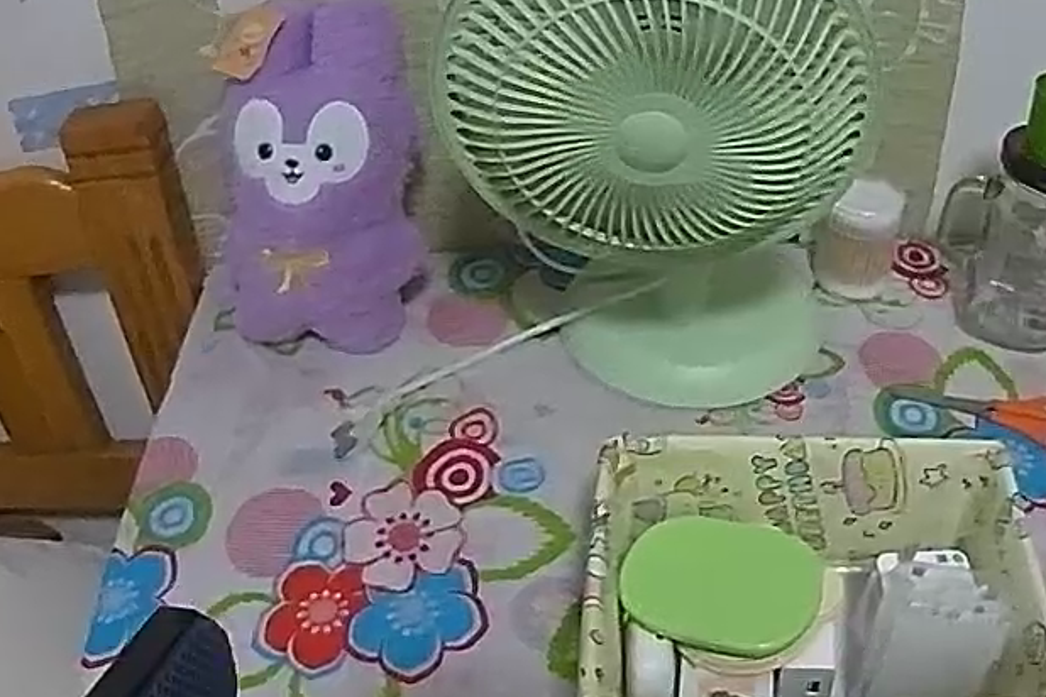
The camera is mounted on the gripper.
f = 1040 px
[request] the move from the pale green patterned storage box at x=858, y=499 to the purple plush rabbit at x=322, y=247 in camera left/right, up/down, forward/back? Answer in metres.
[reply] Left: 0.31 metres, up: 0.13 metres, forward: 0.12 metres.
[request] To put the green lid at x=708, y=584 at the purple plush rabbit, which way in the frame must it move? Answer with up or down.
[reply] Up.
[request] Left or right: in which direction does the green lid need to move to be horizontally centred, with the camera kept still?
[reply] Left.
